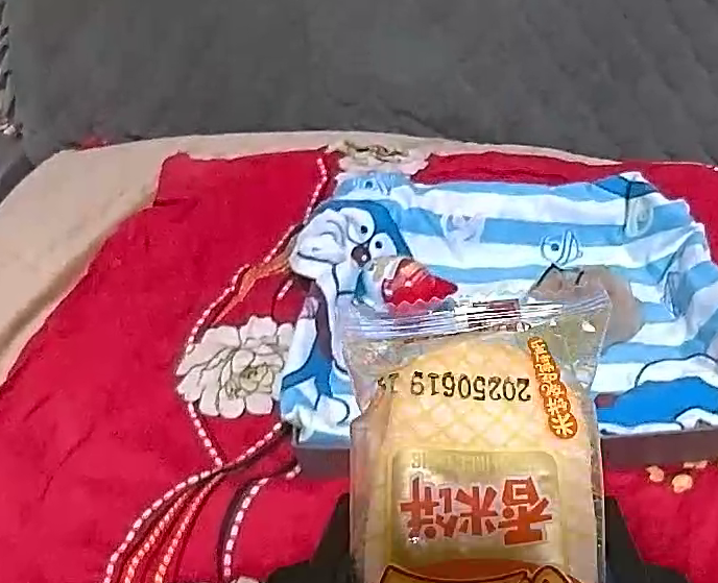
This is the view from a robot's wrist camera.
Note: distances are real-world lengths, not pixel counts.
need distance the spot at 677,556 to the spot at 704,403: 120 mm
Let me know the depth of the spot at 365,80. 725 mm
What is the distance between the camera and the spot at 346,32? 698 mm
